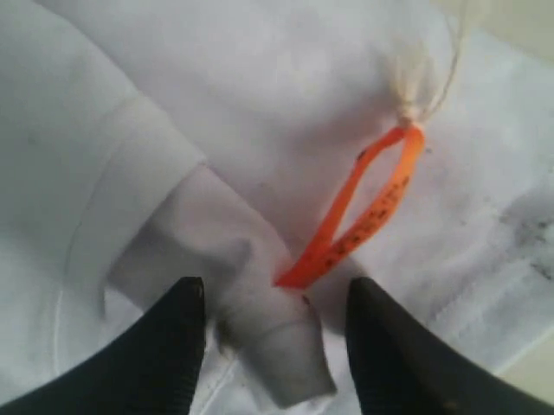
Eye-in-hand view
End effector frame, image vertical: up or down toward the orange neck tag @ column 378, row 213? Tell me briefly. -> Up from the camera's view.
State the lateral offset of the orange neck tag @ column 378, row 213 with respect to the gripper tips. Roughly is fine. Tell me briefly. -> Something like 0.03 m right.
